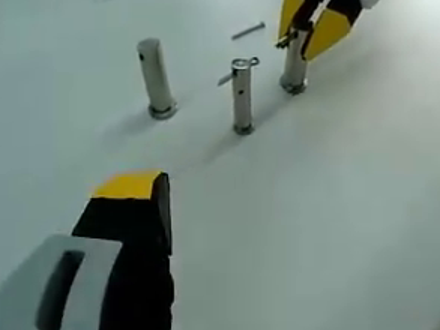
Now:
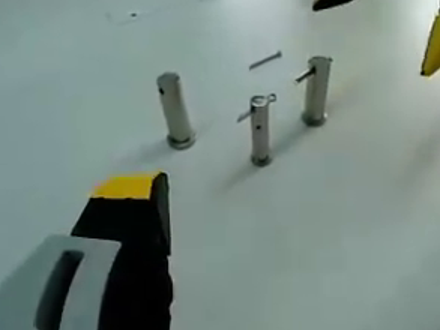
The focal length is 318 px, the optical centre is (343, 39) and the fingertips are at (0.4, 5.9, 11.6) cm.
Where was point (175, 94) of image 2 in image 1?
[156, 61]
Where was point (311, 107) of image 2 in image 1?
[291, 73]
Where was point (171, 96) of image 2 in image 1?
[152, 64]
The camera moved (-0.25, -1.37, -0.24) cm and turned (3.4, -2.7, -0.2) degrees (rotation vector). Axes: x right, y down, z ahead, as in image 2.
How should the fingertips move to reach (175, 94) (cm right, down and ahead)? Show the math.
Match in image 1: (156, 61)
Lens distortion: too large to triangulate
Estimated depth: about 21.7 cm
Right of the camera: about -12.9 cm
Down from the camera: about 4.3 cm
From the fingertips = (right, down, depth) - fingertips = (-12.9, 4.3, 21.7) - (0.4, 5.9, 11.6) = (-13.3, -1.6, 10.1) cm
Between the fingers? no
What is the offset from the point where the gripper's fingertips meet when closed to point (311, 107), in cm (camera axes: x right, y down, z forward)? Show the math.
Match in image 1: (291, 73)
Lens distortion: small
Without the rotation = (291, 73) rotated by (-3.4, 2.7, 0.2) degrees = (306, 92)
Disparity in y = 92 - 107 = -15 px
Pixels from centre = 92 - 39 = 53 px
Depth = (focal length * move down - pixels from centre * move ahead) / disparity = (318 * (-1.37) - 53 * (-0.24)) / (-15) = (-435.66 - (-12.72)) / (-15) = -422.94 / (-15) = 28.2 cm
Right of the camera: about -2.9 cm
Down from the camera: about 6.2 cm
From the fingertips = (right, down, depth) - fingertips = (-2.9, 6.2, 28.2) - (0.4, 5.9, 11.6) = (-3.3, 0.3, 16.6) cm
Between the fingers? no
